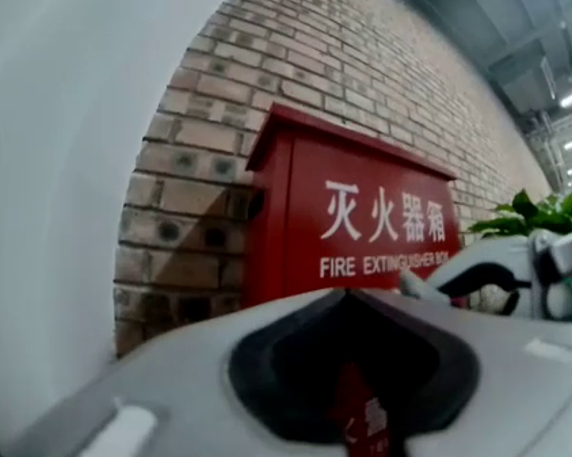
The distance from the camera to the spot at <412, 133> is 22.3 inches.
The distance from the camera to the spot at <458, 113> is 29.6 inches.
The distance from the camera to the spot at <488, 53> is 45.0 inches.
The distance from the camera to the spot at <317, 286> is 7.6 inches.
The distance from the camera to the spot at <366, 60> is 21.2 inches.
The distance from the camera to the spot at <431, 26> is 37.1 inches.
